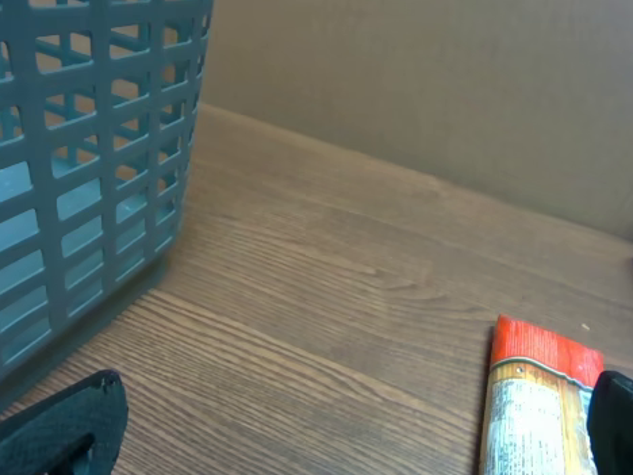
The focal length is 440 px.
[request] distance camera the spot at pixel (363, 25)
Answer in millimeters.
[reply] roughly 555 millimeters
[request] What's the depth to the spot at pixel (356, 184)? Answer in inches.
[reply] roughly 21.4 inches
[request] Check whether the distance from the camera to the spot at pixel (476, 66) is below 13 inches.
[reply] nope
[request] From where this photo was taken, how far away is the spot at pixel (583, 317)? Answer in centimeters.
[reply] roughly 39.6 centimeters
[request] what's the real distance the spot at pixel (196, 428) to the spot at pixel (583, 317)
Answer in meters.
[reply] roughly 0.352 meters
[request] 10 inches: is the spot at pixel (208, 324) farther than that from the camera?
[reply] yep
